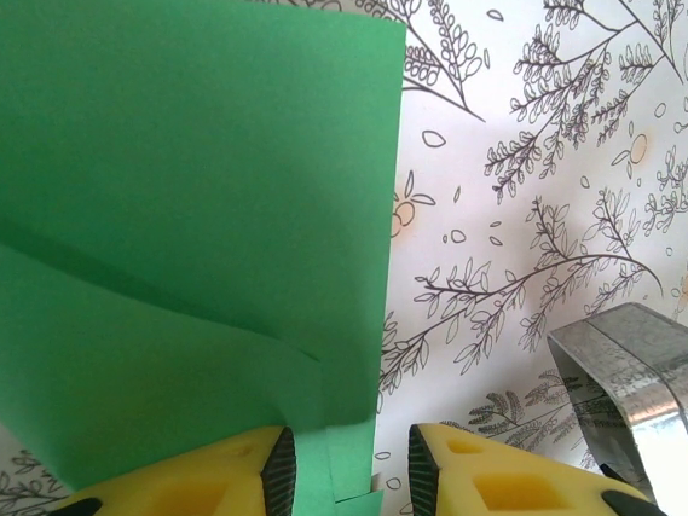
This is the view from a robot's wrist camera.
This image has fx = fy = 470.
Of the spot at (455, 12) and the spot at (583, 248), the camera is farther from the spot at (583, 248).
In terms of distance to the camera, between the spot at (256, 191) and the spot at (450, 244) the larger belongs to the spot at (450, 244).
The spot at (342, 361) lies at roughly 3.7 in from the camera.
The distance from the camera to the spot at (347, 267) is 3.4 in.
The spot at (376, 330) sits 3.8 in from the camera.
